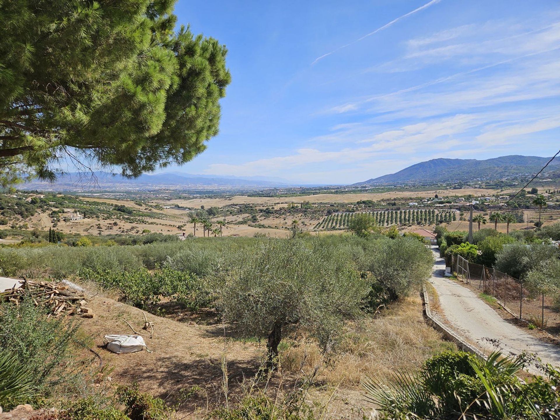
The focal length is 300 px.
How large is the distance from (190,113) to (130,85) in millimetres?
1643

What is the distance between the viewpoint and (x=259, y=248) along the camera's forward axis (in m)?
7.65

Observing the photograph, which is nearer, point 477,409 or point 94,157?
point 477,409

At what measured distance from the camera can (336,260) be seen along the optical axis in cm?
1135

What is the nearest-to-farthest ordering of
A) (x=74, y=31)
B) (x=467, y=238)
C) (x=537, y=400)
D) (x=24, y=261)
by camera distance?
(x=537, y=400) → (x=74, y=31) → (x=24, y=261) → (x=467, y=238)

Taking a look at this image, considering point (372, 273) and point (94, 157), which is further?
point (372, 273)

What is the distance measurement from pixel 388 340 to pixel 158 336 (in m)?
6.70

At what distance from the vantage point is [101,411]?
2.81m

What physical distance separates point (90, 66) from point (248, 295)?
4952mm

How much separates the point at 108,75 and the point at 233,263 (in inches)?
184

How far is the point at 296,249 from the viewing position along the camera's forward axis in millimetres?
7543

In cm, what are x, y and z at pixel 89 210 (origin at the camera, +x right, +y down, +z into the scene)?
(-4465, 10, 7119)

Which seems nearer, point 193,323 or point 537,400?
point 537,400

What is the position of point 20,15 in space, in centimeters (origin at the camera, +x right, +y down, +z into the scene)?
(-336, -253, 394)

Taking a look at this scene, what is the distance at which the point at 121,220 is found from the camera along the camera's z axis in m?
68.6

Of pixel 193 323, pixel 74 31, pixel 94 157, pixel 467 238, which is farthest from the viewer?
pixel 467 238

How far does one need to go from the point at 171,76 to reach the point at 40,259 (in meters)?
14.6

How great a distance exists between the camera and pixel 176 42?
22.0 ft

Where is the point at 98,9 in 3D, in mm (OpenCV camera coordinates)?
(-2616, -2894, 4387)

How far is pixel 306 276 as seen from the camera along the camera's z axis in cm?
655

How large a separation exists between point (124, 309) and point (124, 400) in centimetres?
698

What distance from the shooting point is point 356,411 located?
163 inches

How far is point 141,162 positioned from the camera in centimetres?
682
